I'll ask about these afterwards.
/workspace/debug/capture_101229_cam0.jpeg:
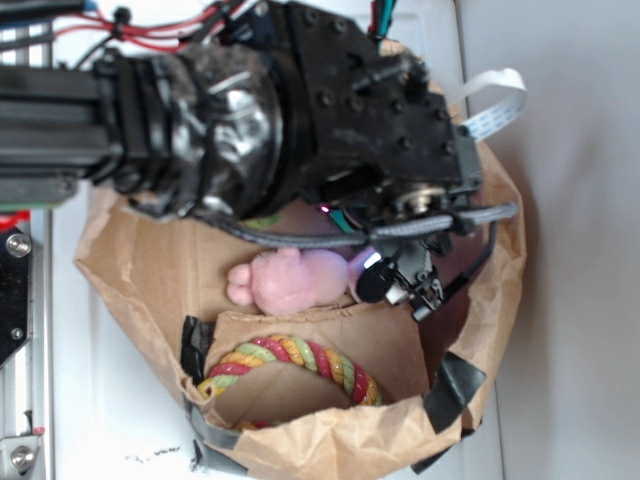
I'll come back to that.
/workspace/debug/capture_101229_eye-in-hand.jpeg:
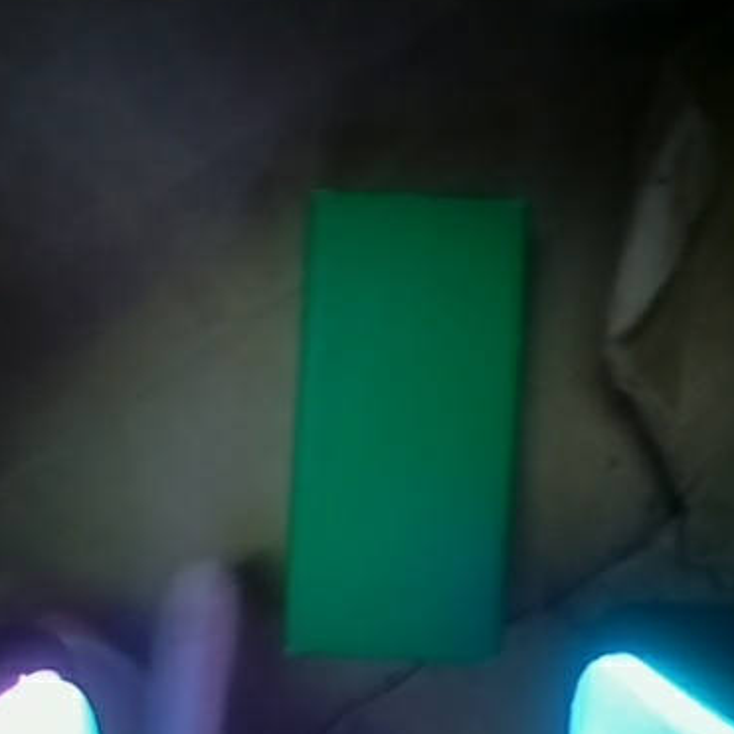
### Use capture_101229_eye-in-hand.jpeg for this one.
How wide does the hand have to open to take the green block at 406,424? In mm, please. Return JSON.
{"estimate_mm": 26}

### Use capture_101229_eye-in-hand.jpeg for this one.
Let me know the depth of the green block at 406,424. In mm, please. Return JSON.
{"estimate_mm": 77}

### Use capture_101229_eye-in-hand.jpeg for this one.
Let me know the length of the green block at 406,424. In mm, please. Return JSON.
{"estimate_mm": 55}

